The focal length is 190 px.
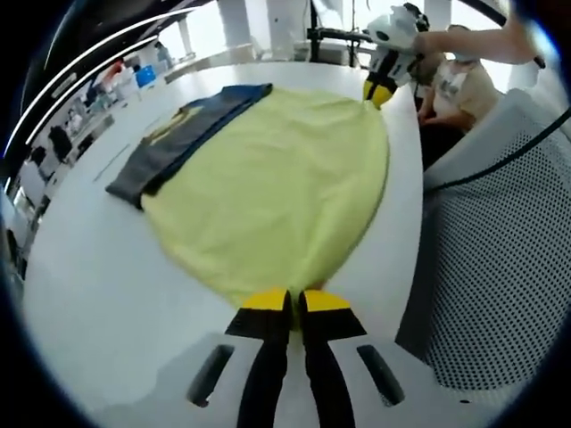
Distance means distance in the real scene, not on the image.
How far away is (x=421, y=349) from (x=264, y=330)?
119mm

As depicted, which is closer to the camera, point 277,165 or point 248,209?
point 248,209

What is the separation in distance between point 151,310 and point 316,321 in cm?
14.7

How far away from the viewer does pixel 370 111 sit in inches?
10.05

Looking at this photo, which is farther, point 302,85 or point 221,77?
point 221,77

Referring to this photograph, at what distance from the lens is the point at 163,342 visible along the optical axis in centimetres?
9.8

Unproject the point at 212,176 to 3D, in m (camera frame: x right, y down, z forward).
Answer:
(-0.091, -0.039, 0.197)

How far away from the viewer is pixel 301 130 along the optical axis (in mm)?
235

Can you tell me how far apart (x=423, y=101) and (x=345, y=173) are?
112.1 centimetres

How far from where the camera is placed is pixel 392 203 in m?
0.160

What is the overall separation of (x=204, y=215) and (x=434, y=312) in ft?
0.703

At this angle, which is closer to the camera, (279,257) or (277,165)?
(279,257)

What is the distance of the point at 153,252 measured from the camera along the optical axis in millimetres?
147

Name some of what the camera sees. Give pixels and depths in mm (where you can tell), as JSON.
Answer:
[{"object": "yellow cloth", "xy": [277, 187], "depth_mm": 179}, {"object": "dark blue garment", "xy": [183, 134], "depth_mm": 263}, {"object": "white table", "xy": [80, 267]}]

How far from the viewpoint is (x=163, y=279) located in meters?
0.132

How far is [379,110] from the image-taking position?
26.8 centimetres

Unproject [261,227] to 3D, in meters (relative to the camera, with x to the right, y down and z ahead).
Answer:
(-0.026, 0.014, 0.155)

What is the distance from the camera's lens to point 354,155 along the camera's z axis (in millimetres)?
200
